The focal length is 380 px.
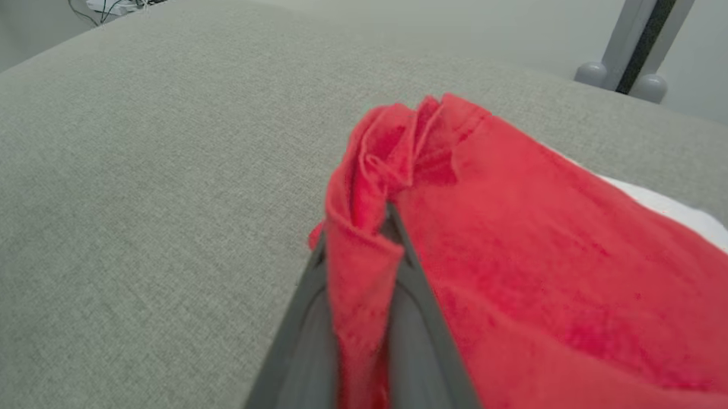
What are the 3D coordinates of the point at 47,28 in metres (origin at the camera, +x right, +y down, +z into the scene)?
(-1.518, -0.843, 1.724)

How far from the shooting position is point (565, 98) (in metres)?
0.280

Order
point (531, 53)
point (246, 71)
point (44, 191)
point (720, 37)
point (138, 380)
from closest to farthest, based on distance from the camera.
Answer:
point (138, 380), point (44, 191), point (246, 71), point (720, 37), point (531, 53)

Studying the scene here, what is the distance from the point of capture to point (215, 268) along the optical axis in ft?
0.619

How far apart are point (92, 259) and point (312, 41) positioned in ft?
0.879

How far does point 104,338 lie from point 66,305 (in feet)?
0.109

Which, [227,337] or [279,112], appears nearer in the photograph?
[227,337]

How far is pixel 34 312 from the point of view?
0.605 ft

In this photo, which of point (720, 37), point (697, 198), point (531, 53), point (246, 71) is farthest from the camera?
point (531, 53)

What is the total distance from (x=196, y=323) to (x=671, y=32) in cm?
60.4

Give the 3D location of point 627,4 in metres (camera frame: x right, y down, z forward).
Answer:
(0.334, -0.254, 0.452)

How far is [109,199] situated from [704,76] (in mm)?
655

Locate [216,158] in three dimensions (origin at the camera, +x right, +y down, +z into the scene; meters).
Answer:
(-0.096, -0.030, 0.242)

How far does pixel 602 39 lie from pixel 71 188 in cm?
61.4

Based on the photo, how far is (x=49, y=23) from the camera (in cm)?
171.3

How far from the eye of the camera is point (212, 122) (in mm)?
270

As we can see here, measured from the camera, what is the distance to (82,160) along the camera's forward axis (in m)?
0.255

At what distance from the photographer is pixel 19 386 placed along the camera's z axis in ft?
0.537

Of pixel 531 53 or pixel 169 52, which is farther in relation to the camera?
pixel 531 53

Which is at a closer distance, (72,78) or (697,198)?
(697,198)

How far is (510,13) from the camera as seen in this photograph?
1.766 ft

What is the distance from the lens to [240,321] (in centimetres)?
17.0

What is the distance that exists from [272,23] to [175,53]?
4.24 inches
